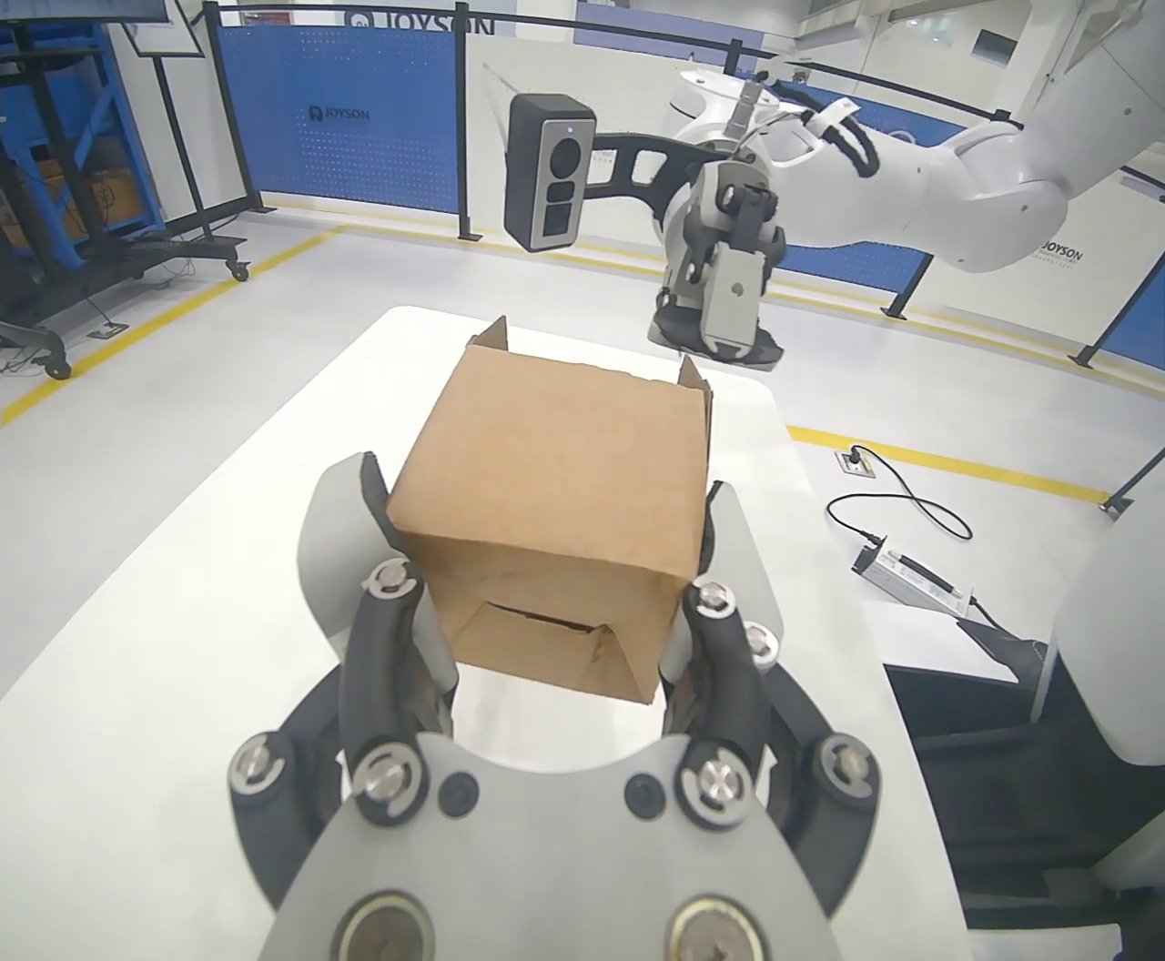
**Question:** narrower than 0.05 m, the brown cardboard carton seen at <563, 465>?
**Answer:** nope

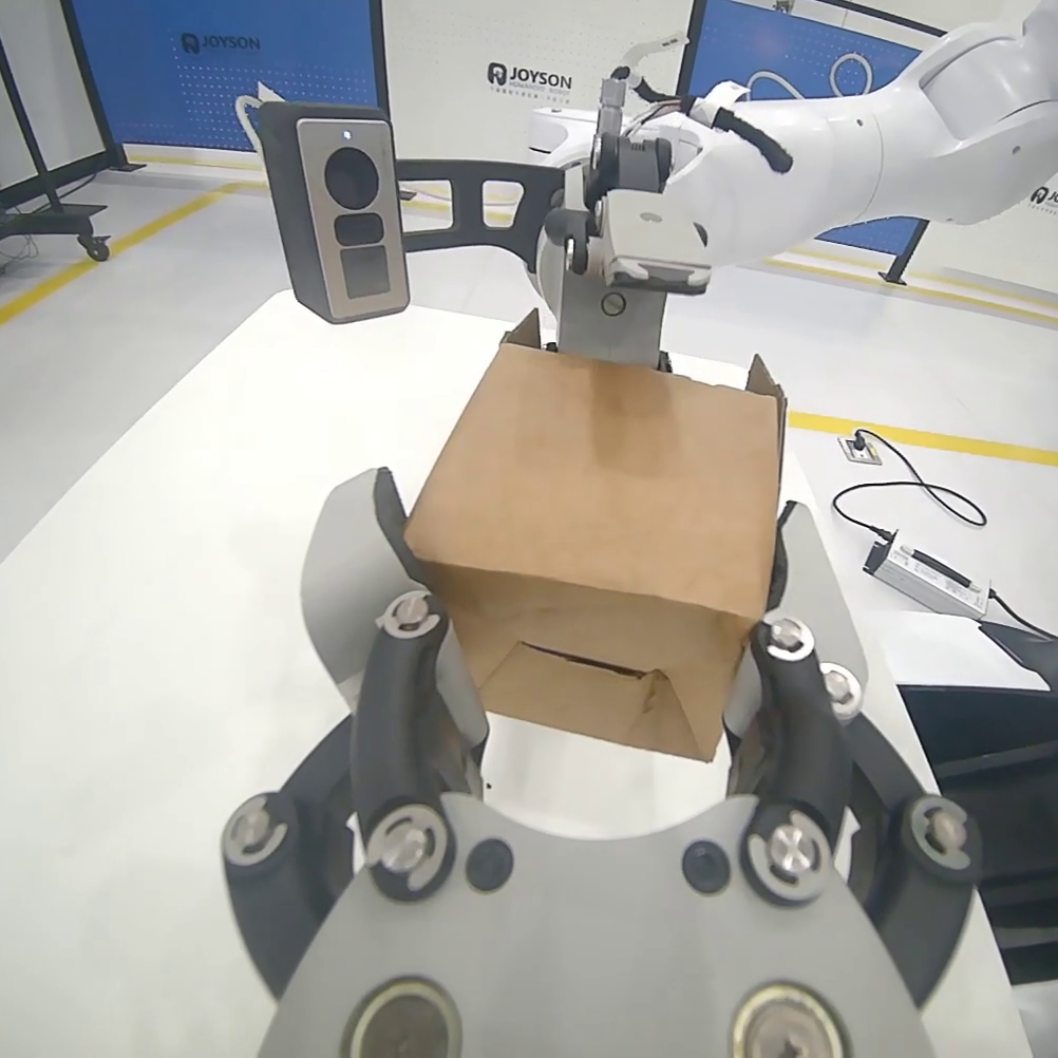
**Question:** narrower than 0.03 m, the carton seen at <615, 494>?
**Answer:** nope

